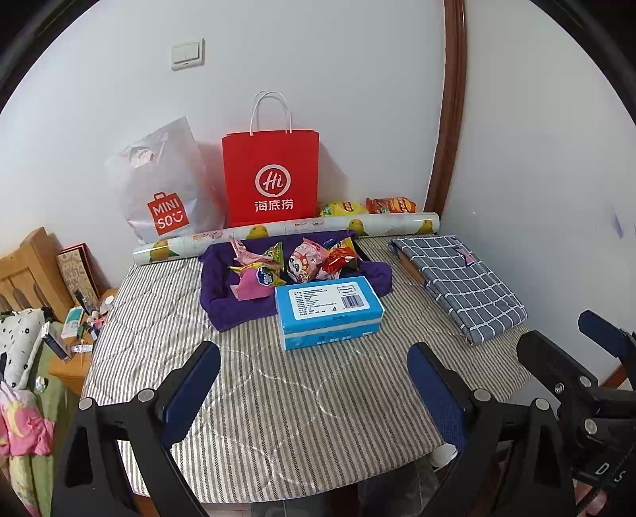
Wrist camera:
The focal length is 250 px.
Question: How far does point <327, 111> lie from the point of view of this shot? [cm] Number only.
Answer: 56.4

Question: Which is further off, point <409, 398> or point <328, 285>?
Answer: point <328, 285>

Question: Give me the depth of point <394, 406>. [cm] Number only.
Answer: 28.9

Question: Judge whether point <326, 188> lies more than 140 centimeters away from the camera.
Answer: No.

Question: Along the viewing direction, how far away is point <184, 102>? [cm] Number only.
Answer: 44.1

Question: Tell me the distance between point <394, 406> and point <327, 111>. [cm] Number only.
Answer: 69.3

